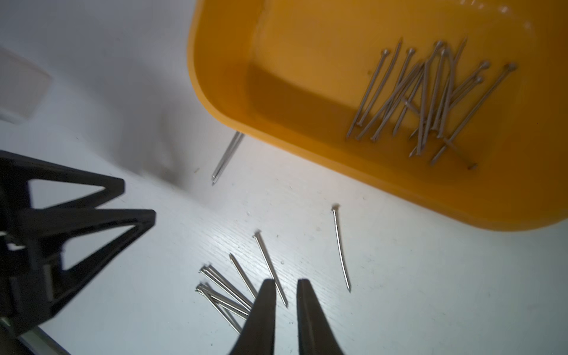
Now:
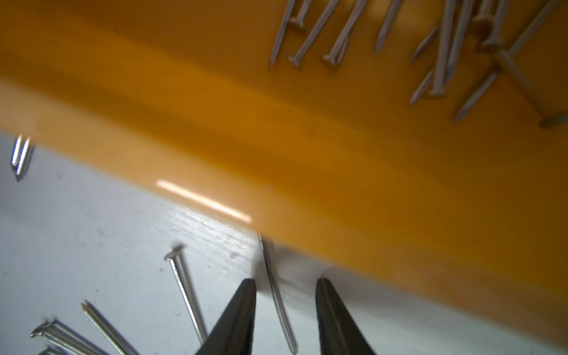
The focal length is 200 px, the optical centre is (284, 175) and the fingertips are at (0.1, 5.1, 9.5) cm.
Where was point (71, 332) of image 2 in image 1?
[217, 273]
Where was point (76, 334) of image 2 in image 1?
[219, 275]
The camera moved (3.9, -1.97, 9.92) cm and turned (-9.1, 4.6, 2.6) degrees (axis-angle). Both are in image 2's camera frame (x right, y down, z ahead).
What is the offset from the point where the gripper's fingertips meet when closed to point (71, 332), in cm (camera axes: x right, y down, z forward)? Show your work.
Match in image 1: (217, 273)
Lens distortion: small
Without the rotation = (217, 273) rotated by (9.1, -4.6, -2.6) degrees = (207, 241)
Disparity in x = 207 - 71 = 136 px
Pixels from centre = 207 - 284 = -77 px
Depth = (focal length × move right - pixels from centre × move ahead) / disparity = (200 × 3.9 - (-77) × 9.92) / 136 = (780 - (-763.84)) / 136 = 1543.84 / 136 = 11.4 cm
Right of the camera ≈ -12.2 cm
Down from the camera ≈ 8.4 cm
From the fingertips = (right, down, depth) - fingertips = (-12.2, 8.4, 11.4) - (0.1, 5.1, 9.5) = (-12.3, 3.3, 1.9) cm
Between the fingers? no
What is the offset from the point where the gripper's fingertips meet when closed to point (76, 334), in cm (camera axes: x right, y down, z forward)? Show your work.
Match in image 1: (219, 275)
Lens distortion: small
Without the rotation = (219, 275) rotated by (9.1, -4.6, -2.6) degrees = (209, 243)
Disparity in x = 209 - 76 = 133 px
Pixels from centre = 209 - 284 = -75 px
Depth = (focal length × move right - pixels from centre × move ahead) / disparity = (200 × 3.9 - (-75) × 9.92) / 133 = (780 - (-744)) / 133 = 1524 / 133 = 11.5 cm
Right of the camera ≈ -12.0 cm
Down from the camera ≈ 8.6 cm
From the fingertips = (right, down, depth) - fingertips = (-12.0, 8.6, 11.5) - (0.1, 5.1, 9.5) = (-12.1, 3.5, 2.0) cm
Between the fingers? no
